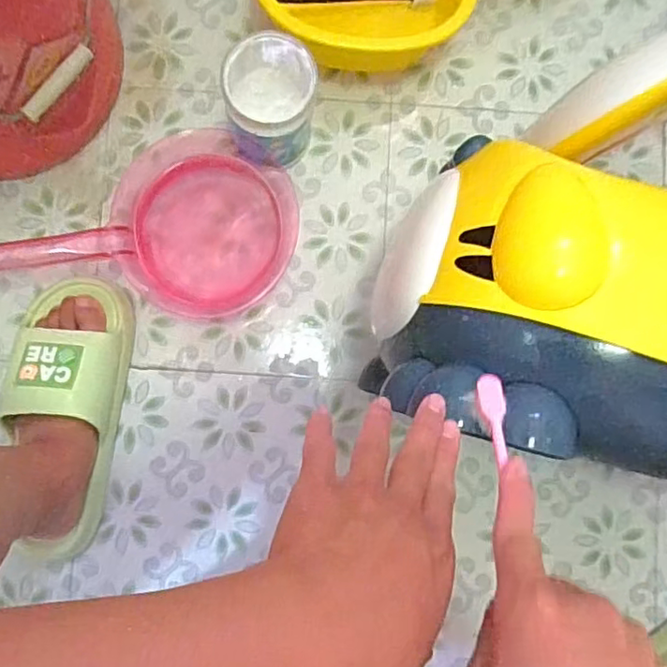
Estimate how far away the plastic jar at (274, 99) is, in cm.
56.6
